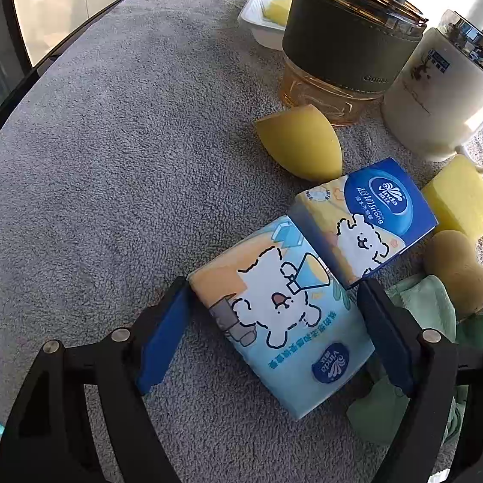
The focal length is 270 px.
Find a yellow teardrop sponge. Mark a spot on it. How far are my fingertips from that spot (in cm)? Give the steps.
Where the fingertips would meet: pixel (273, 281), depth ≈ 13.1 cm
Yellow teardrop sponge: pixel (303, 140), depth ≈ 13.6 cm
Forward = object depth − fingertip depth = 13.6 − 13.1 = 0.5 cm
Right of the fingertips ≈ 1.5 cm
Down from the fingertips ≈ -7.3 cm
Straight-line distance = √(forward² + right² + down²) = √(0.5² + 1.5² + (-7.3)²) = 7.5 cm
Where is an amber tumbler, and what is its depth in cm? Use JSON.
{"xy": [346, 42], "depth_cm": 12.2}
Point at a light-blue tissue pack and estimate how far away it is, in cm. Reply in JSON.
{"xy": [286, 316], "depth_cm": 9.7}
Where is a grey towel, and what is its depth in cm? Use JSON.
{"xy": [106, 179], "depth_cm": 13.4}
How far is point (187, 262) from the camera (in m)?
0.124
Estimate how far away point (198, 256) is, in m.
0.127
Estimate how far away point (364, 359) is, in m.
0.095
